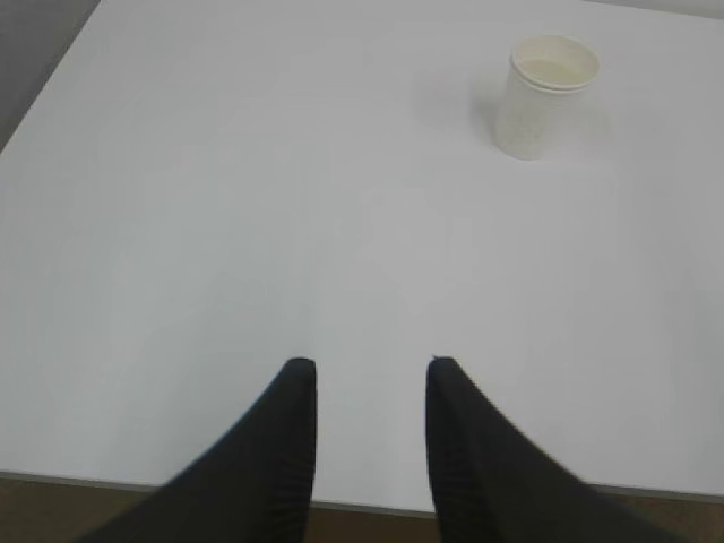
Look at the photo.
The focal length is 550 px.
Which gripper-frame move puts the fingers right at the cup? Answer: Head 15.5 cm to the right, 4.9 cm up and 39.8 cm forward.
